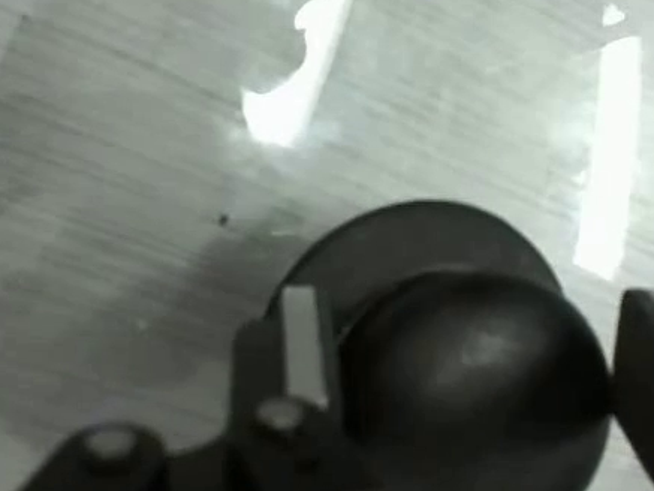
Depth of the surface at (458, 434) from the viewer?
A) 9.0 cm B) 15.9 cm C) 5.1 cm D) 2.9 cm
B)
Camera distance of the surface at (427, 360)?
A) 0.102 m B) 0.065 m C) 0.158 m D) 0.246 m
C)
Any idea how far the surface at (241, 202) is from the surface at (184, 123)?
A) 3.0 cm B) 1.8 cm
B)
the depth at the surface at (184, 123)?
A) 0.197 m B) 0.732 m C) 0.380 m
A)
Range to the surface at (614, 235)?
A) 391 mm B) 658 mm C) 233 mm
C)
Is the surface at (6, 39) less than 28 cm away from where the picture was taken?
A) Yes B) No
A)
